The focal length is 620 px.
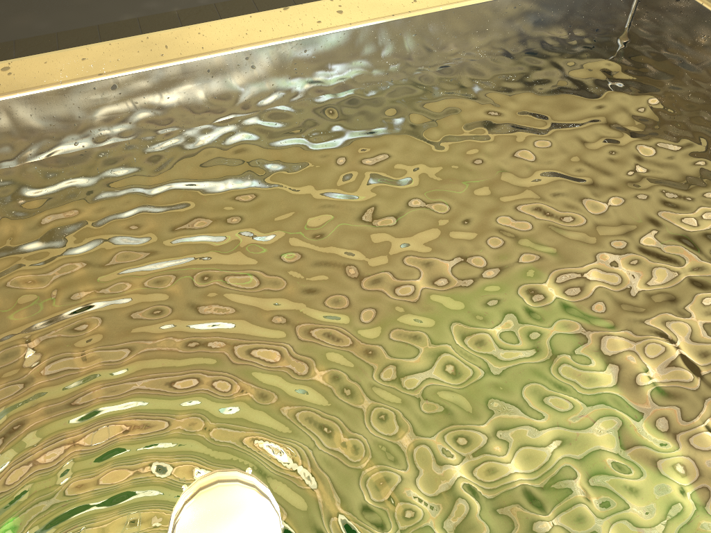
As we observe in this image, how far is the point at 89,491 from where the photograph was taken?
23.9 inches

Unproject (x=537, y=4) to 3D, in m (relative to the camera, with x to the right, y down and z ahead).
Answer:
(0.31, -0.43, 1.04)

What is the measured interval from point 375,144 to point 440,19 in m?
0.25

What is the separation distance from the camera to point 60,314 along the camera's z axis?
29.3 inches

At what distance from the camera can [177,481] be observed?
612 mm

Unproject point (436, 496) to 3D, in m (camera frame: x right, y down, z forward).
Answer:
(0.08, 0.23, 0.60)

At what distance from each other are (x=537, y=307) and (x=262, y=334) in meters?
0.33

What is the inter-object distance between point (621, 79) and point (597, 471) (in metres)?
0.71

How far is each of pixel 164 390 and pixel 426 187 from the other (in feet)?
1.45

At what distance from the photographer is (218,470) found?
0.99 ft

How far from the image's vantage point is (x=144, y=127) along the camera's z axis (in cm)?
95

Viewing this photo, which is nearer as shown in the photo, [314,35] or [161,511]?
[161,511]

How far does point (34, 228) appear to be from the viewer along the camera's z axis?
837 millimetres

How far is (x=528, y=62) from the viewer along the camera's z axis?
3.55 feet

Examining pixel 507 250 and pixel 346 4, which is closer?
pixel 507 250

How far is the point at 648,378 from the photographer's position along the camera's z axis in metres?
0.68

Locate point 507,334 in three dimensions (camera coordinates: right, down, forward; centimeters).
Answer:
(18, 9, 72)

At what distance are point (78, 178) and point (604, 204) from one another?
0.75m

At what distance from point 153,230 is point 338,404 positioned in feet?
1.19

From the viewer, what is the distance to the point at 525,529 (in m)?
0.57

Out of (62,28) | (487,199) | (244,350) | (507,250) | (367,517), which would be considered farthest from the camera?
(62,28)

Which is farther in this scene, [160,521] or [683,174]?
[683,174]

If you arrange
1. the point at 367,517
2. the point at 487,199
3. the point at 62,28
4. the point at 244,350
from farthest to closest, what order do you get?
the point at 62,28, the point at 487,199, the point at 244,350, the point at 367,517
